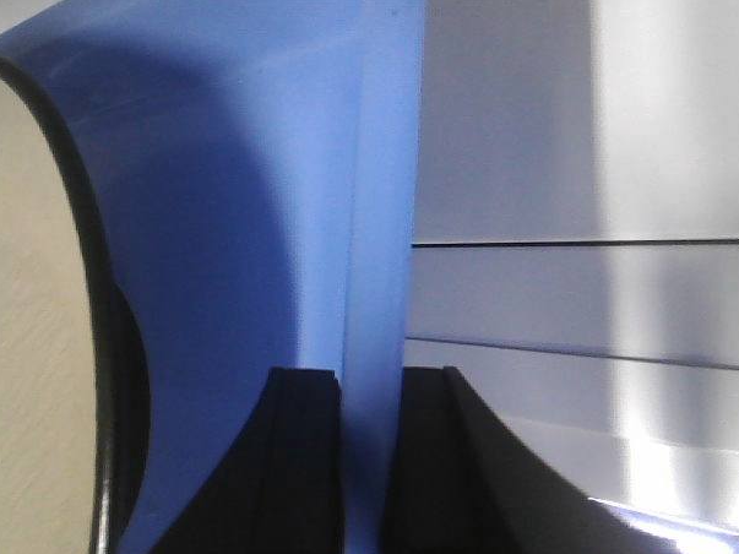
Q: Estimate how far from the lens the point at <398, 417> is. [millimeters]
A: approx. 88 mm
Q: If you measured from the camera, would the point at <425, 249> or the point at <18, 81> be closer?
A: the point at <18, 81>
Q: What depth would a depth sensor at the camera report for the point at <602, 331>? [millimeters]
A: approx. 199 mm
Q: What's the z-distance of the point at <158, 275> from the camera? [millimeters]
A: approx. 205 mm
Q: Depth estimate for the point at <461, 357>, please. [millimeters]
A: approx. 229 mm
